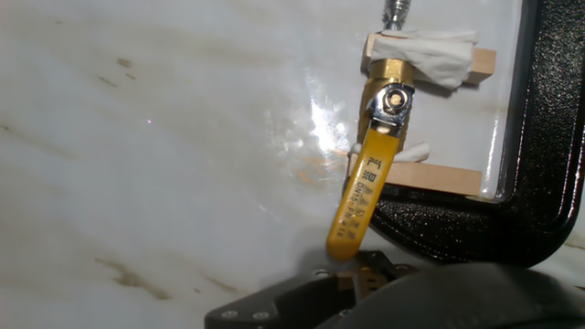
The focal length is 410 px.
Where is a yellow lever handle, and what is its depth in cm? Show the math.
Pixel: (360, 197)
Edge pixels: (337, 260), (384, 135)
Span in pixels = √((384 − 337)² + (260 − 135)²) = 134 px
Actual span ≈ 7.2 cm
Distance = focal length × actual span ÷ span in pixels = 410 × 7.2 ÷ 134 = 22.0 cm
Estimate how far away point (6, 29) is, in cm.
28.8
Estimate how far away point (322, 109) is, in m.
0.27
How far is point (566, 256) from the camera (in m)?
0.26
